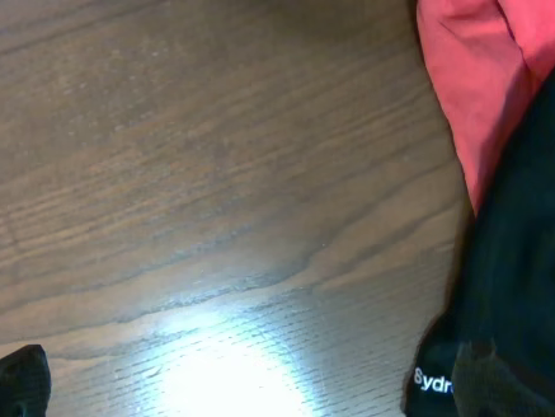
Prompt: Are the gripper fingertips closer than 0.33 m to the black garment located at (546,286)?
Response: Yes.

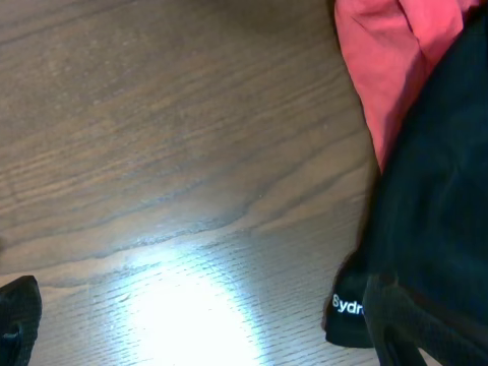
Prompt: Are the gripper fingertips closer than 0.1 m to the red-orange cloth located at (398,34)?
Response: No.

